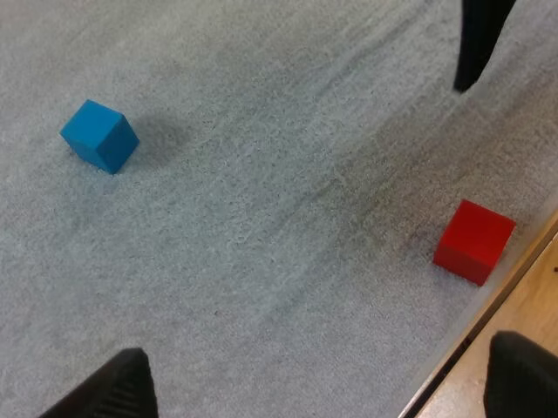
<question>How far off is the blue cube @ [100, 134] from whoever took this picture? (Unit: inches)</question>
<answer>17.3 inches.</answer>
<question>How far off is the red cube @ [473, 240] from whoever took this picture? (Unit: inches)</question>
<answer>14.5 inches.</answer>
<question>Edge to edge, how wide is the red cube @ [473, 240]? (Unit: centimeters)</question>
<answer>4.0 centimeters.</answer>
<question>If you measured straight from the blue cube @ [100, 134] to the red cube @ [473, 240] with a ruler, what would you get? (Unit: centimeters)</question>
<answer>30.4 centimeters.</answer>
